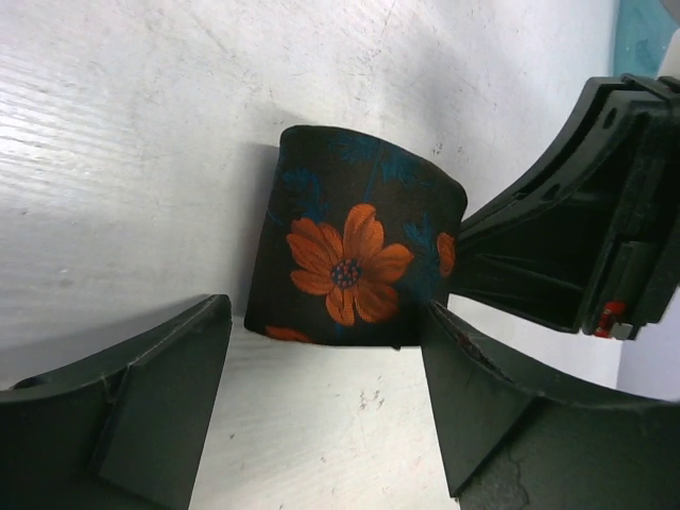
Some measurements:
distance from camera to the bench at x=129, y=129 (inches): 5.1
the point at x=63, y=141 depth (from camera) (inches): 4.6
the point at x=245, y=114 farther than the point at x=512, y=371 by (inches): 2.9
